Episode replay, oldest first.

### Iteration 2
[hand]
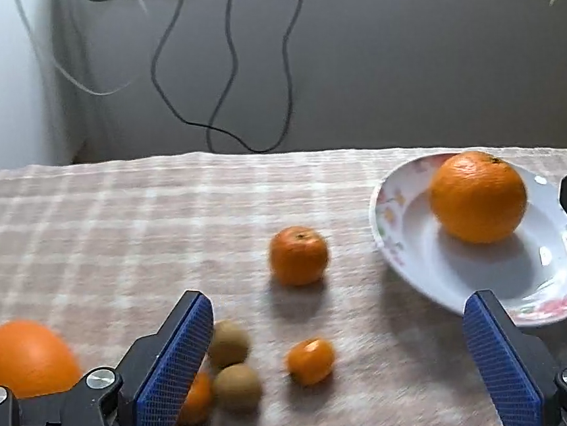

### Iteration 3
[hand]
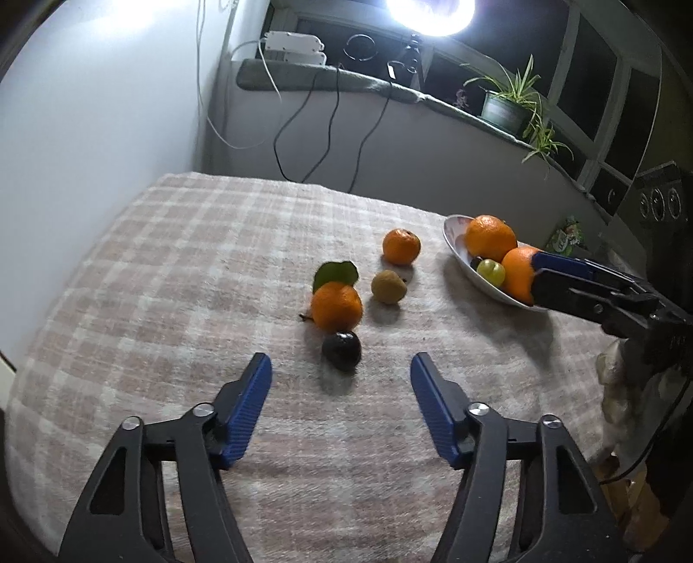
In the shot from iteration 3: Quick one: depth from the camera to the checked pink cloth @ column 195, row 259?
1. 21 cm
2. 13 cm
1
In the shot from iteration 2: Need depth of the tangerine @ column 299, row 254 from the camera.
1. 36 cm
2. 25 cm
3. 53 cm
2
